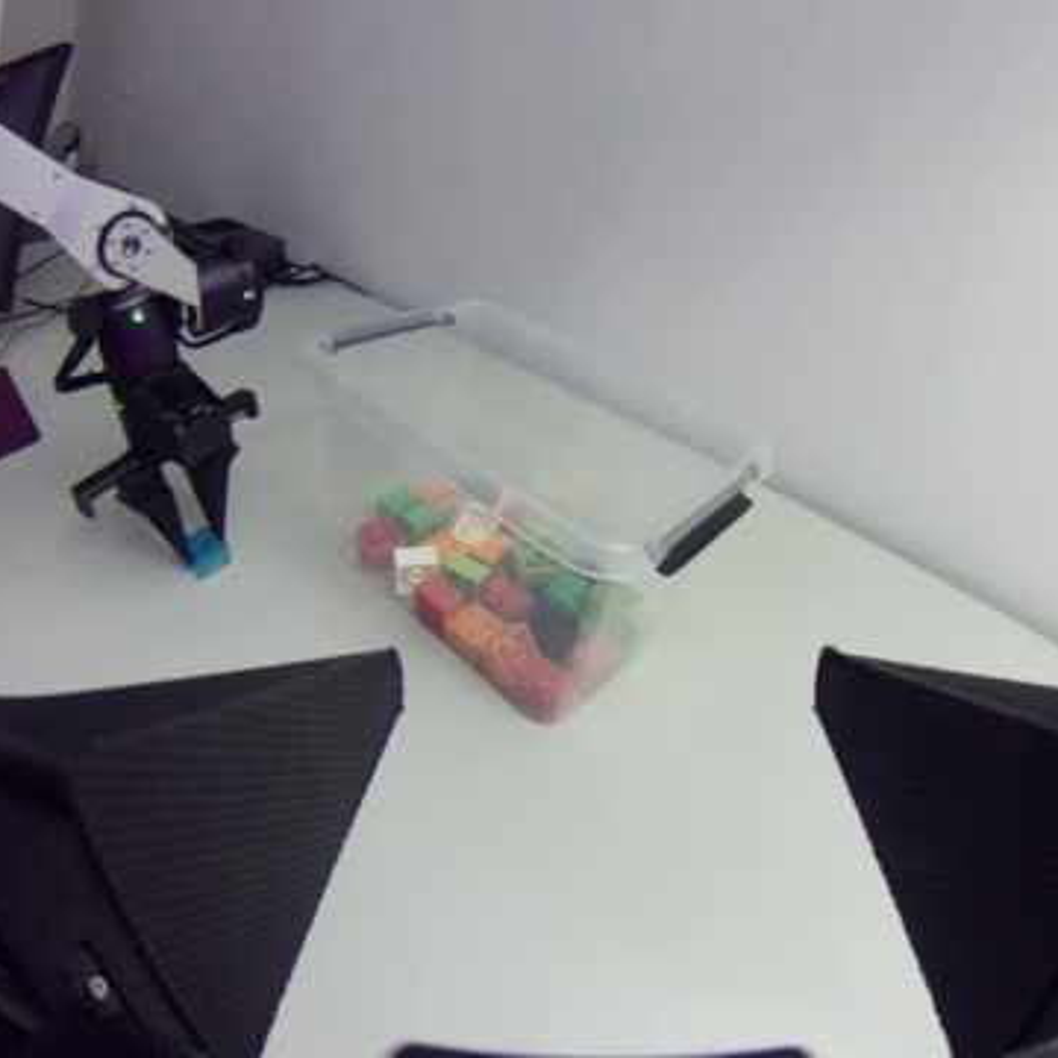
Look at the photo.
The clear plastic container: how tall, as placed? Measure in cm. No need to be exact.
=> about 18 cm
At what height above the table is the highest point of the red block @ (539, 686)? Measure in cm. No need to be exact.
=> about 5 cm
